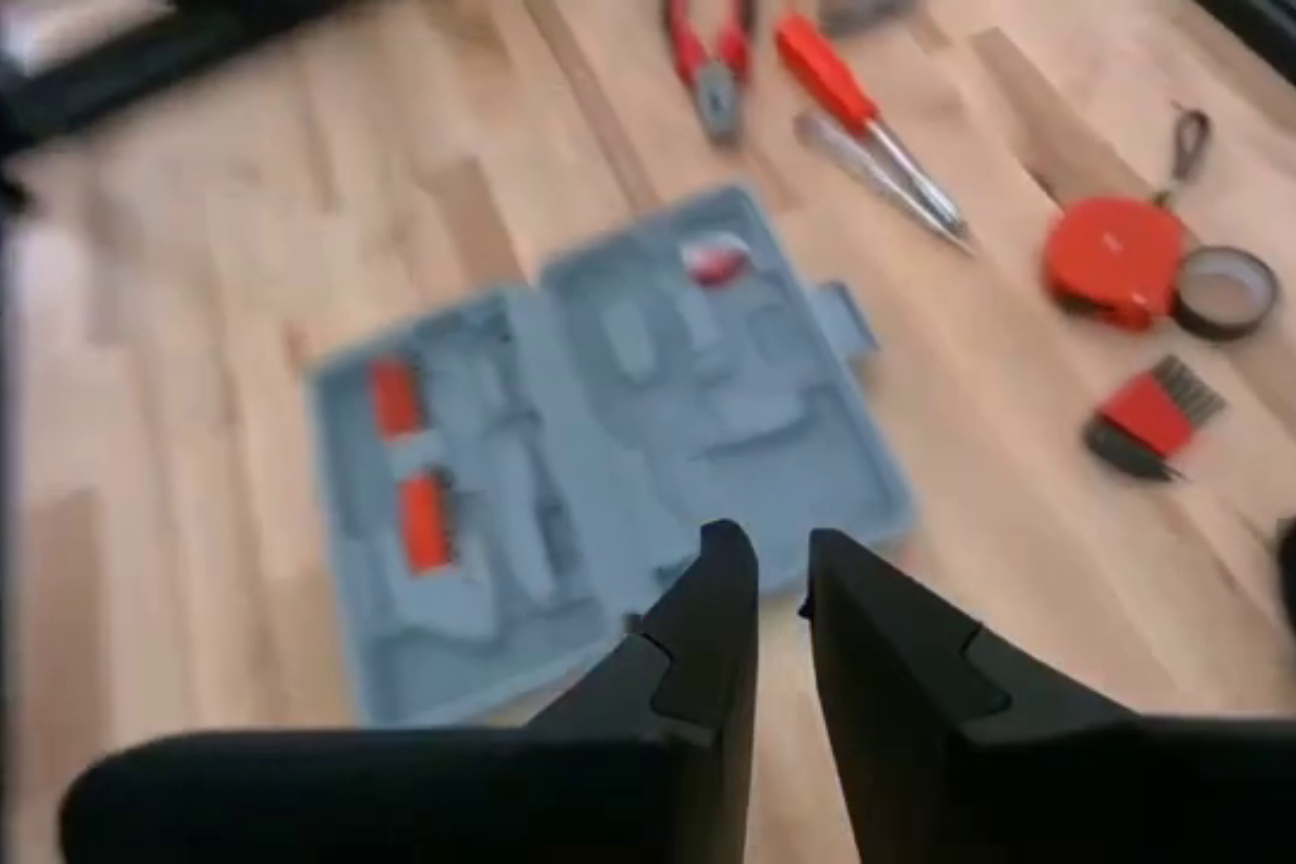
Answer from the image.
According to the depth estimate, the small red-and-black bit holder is 0.338 metres from the camera.
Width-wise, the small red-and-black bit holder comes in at 0.035 metres.
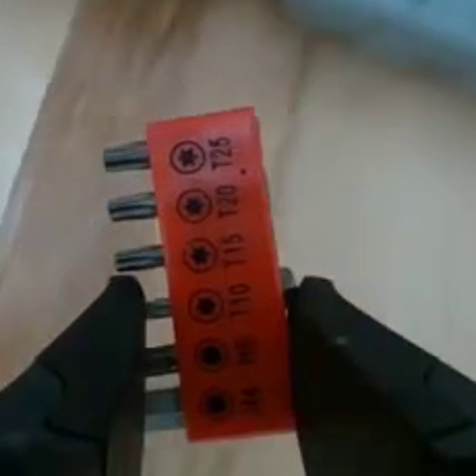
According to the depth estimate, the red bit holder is 0.099 metres from the camera.
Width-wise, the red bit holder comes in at 0.016 metres.
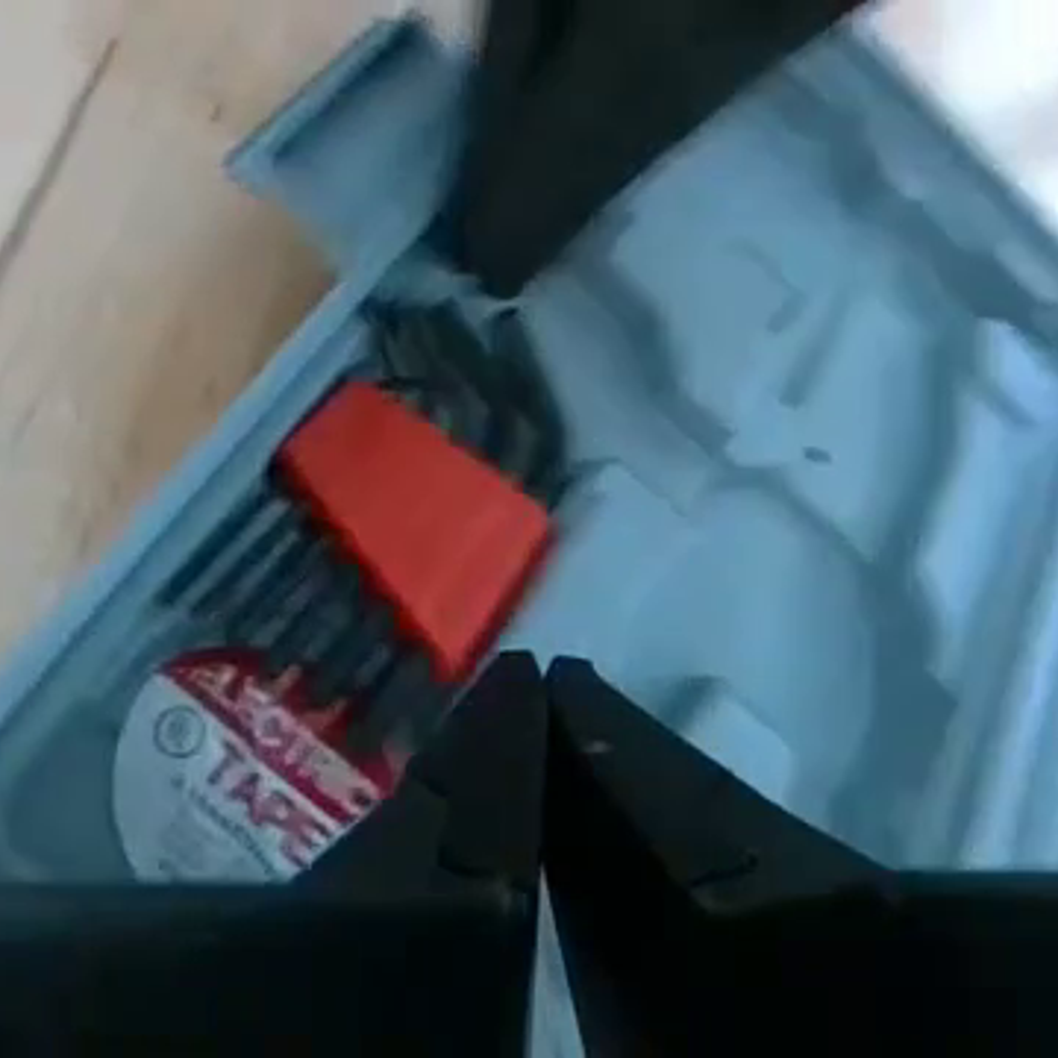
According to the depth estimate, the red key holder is 0.121 metres from the camera.
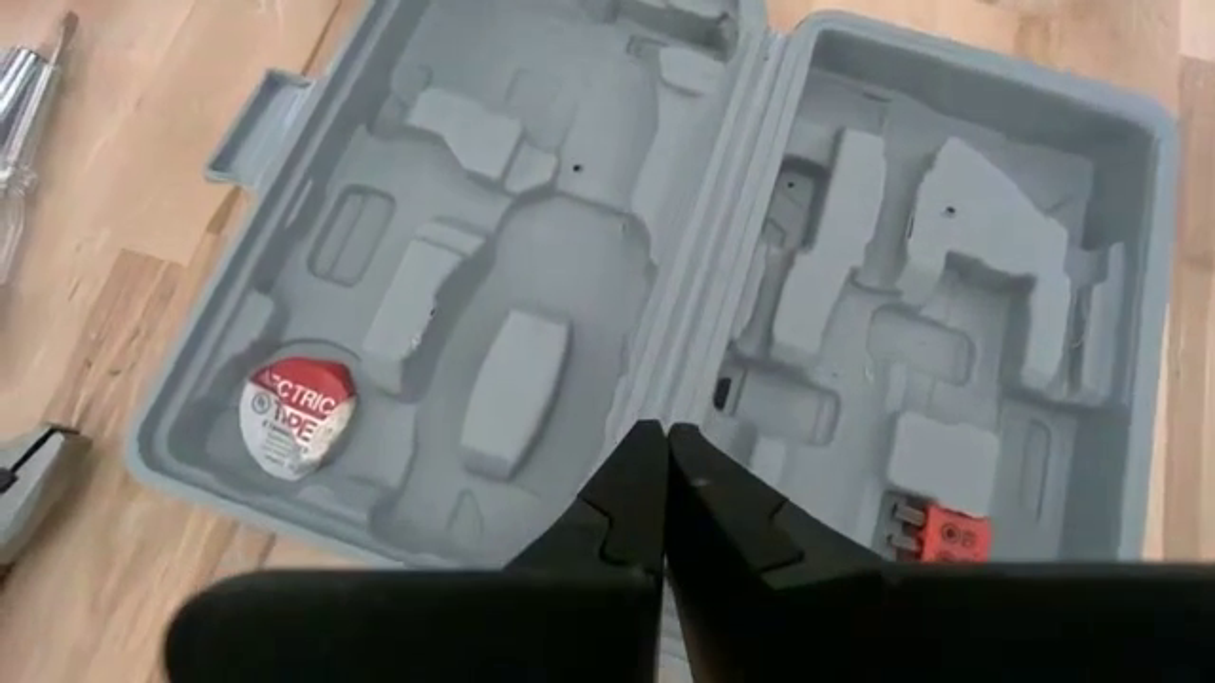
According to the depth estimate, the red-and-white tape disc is 0.175 metres from the camera.
